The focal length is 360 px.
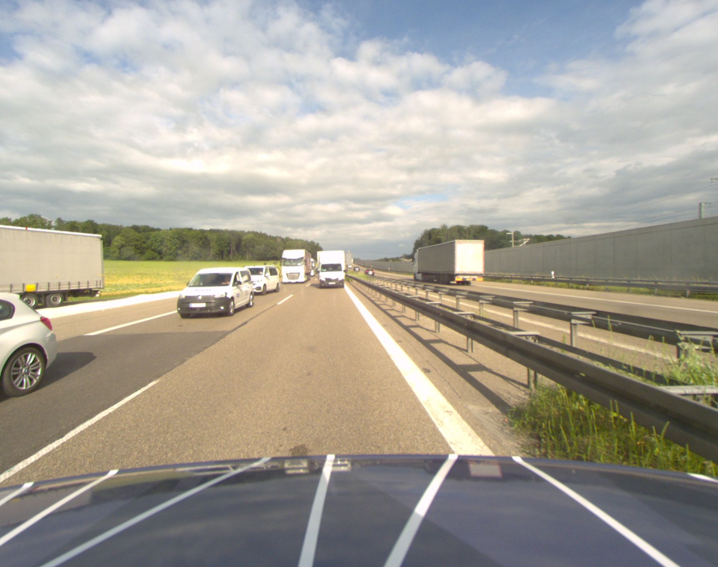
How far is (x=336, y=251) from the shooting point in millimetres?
30965

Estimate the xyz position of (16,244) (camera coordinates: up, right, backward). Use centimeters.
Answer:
(185, -1624, -1578)

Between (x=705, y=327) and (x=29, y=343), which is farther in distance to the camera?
(x=705, y=327)

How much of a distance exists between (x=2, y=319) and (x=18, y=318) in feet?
0.84

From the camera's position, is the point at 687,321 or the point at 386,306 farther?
the point at 386,306

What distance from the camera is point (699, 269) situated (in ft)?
87.0

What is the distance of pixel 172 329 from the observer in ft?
34.8

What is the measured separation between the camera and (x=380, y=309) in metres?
14.3

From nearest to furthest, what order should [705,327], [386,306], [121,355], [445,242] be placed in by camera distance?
[121,355]
[705,327]
[386,306]
[445,242]

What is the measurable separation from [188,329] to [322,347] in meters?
5.08

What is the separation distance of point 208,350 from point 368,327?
4370 mm

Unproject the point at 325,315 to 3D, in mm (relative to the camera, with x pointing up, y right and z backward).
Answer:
(-1146, -1270, -12996)

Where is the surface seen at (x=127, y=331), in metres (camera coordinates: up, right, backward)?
(-1.44, -7.02, -10.37)

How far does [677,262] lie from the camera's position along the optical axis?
28129 millimetres

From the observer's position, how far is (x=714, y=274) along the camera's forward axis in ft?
84.1

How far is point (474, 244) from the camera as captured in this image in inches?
1186

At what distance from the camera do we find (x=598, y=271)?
3588 cm

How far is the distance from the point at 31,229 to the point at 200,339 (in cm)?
1450

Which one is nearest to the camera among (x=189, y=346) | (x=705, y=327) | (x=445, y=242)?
(x=189, y=346)

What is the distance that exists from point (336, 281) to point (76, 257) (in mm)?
16861

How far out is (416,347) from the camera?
25.0ft

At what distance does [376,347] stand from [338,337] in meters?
1.45

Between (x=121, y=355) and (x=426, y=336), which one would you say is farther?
(x=426, y=336)
